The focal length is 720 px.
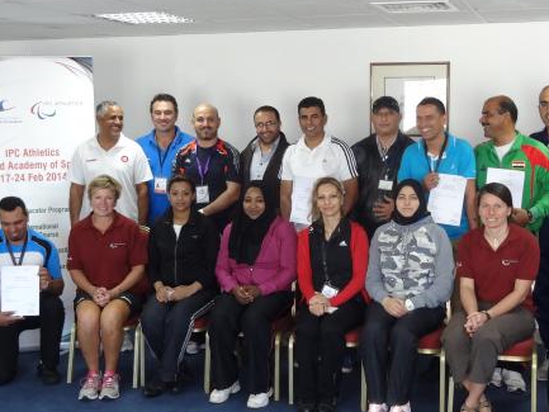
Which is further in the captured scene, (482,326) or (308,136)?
(308,136)

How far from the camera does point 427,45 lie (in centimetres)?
608

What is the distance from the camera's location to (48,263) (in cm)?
484

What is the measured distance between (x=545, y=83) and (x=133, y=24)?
3441 millimetres

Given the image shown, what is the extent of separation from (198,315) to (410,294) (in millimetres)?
1289

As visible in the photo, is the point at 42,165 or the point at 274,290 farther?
the point at 42,165

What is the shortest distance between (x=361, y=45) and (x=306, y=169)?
6.51ft

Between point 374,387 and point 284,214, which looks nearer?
point 374,387

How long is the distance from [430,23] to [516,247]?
2729mm

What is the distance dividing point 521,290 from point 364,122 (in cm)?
287

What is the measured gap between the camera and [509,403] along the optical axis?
412 cm

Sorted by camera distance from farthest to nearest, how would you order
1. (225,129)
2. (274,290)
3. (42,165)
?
(225,129) > (42,165) > (274,290)

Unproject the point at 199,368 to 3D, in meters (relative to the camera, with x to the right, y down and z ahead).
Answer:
(-0.50, 1.10, 4.94)

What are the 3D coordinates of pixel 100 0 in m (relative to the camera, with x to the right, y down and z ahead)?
(-1.16, -1.38, 4.94)

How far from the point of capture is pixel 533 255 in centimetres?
379

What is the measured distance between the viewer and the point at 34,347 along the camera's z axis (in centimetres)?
548

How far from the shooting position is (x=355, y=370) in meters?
4.76

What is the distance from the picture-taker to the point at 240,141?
22.2 ft

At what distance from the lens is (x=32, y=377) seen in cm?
487

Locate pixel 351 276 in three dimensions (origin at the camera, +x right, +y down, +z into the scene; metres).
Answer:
(0.45, 0.41, 4.17)

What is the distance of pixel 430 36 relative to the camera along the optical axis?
606cm

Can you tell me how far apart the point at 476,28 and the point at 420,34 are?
0.46 m

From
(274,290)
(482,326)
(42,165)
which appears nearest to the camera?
(482,326)
